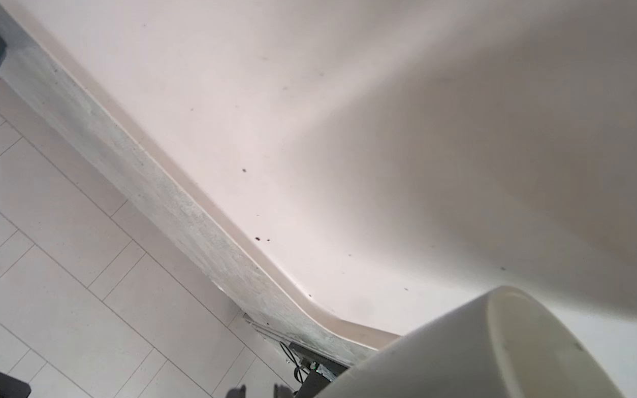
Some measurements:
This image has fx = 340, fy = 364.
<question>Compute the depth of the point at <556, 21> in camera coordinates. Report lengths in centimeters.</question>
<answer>7 centimeters</answer>
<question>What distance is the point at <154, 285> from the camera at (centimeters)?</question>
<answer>66 centimeters</answer>
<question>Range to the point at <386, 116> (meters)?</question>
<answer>0.11 meters</answer>
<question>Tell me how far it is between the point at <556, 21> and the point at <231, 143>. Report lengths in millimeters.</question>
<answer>147 millimeters</answer>
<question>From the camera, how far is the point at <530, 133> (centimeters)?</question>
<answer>9 centimeters</answer>
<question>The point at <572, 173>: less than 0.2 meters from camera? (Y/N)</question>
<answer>Y</answer>
